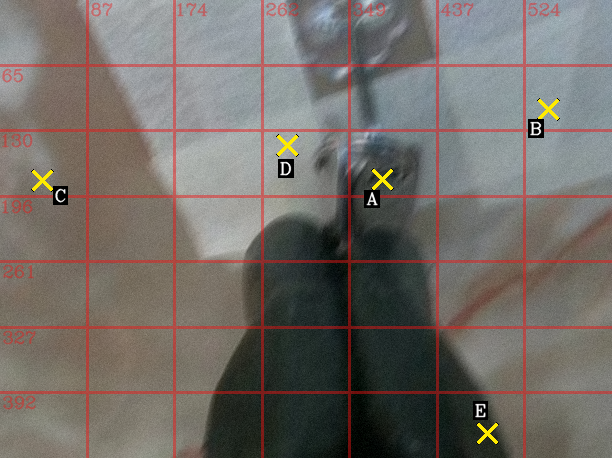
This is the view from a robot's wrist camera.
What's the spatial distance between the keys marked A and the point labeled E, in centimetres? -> roughly 5.8 cm
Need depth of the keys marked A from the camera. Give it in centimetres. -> roughly 10.9 cm
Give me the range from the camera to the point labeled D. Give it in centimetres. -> roughly 10.6 cm
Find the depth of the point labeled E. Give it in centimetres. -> roughly 6.2 cm
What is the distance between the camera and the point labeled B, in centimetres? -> roughly 11.1 cm
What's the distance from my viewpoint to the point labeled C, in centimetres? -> roughly 10.5 cm
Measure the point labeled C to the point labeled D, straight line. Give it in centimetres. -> roughly 4.9 cm
